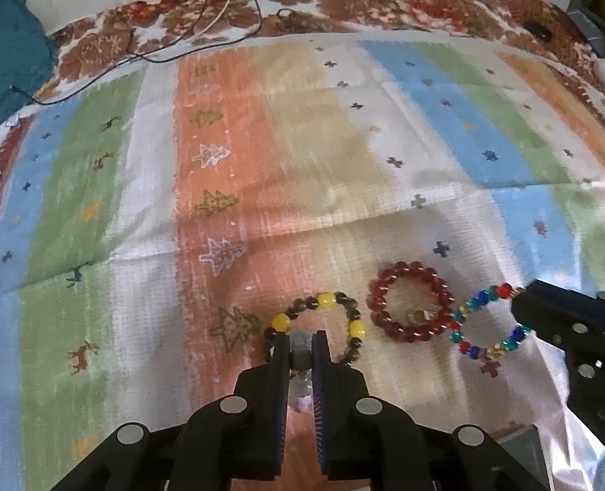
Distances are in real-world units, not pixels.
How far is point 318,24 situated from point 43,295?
2.135ft

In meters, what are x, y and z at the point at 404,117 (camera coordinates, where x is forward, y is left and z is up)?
(0.389, -0.130, 0.166)

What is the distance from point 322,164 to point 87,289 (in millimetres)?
264

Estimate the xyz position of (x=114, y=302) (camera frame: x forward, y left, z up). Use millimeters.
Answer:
(249, 162, -48)

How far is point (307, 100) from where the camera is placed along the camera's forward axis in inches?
15.87

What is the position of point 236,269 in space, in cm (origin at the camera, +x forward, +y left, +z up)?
(27.3, 5.5, -2.0)

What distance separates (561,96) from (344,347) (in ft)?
2.376

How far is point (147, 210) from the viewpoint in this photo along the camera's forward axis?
0.999 feet

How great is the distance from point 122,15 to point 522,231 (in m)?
0.915

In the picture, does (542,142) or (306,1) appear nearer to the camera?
(542,142)

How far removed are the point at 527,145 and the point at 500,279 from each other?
9.99 inches

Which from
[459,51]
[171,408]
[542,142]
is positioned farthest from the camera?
[459,51]

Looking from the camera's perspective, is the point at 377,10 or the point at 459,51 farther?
the point at 377,10

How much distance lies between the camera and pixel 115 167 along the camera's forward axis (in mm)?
340

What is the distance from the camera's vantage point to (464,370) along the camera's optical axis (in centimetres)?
22.7

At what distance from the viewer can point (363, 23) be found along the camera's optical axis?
0.576 meters

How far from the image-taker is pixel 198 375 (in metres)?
0.220

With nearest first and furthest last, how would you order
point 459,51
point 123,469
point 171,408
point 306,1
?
point 123,469 < point 171,408 < point 459,51 < point 306,1

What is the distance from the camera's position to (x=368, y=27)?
0.566 meters

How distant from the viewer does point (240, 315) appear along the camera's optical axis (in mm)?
252

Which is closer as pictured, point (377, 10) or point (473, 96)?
point (473, 96)

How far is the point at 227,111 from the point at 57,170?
243mm

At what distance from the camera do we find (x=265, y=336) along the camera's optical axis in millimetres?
243
